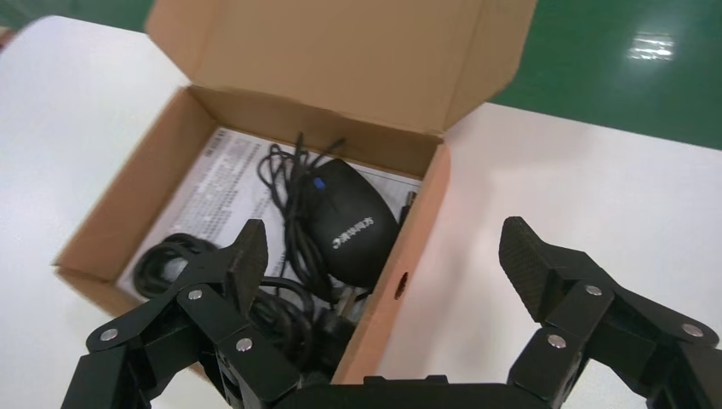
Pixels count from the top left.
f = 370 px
Operator: What distance is there between the surface at 111,118 and the surface at 331,314?
Robot: 370 millimetres
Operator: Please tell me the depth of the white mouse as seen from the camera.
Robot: I don't see the white mouse anywhere in the frame.
Operator: Give a pixel on a black mouse, and its distance along the optical axis in mm.
Robot: 351,223, 248 millimetres
Operator: Give the 3D distance separating the surface at 638,159 and the surface at 267,319.
Robot: 276 millimetres
